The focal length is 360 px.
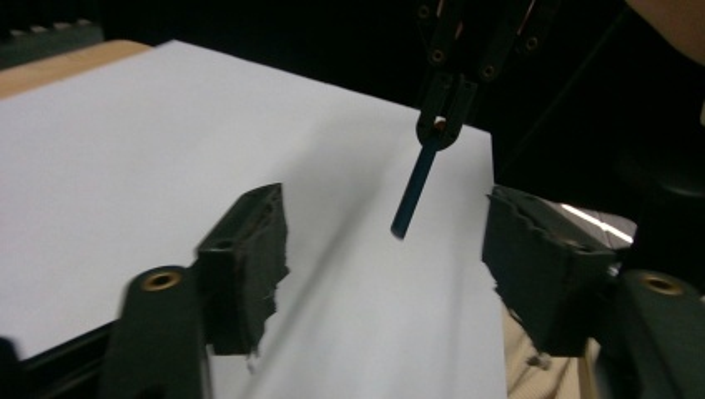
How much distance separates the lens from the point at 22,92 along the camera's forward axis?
0.405 meters

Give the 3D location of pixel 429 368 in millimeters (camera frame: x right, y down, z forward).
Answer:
(48, 104, 223)

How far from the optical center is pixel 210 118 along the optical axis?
40.4 cm

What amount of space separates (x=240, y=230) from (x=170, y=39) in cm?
155.3

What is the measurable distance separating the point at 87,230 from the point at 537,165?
47.81 inches

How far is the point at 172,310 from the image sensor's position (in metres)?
0.059

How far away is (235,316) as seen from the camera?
72mm

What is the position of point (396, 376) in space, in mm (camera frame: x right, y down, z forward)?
(26, 106, 215)

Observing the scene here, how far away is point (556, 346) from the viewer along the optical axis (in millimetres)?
77

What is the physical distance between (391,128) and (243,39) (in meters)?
1.005

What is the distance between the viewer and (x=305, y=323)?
0.231m

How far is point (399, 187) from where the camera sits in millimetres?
372

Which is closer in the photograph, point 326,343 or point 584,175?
point 326,343

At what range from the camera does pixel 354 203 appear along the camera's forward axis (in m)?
0.337

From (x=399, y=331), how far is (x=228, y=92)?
36.9cm

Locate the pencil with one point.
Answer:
(416, 195)

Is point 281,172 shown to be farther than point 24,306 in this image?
Yes

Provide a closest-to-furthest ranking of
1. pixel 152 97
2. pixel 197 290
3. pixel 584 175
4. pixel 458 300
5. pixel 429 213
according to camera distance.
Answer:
1. pixel 197 290
2. pixel 458 300
3. pixel 429 213
4. pixel 152 97
5. pixel 584 175
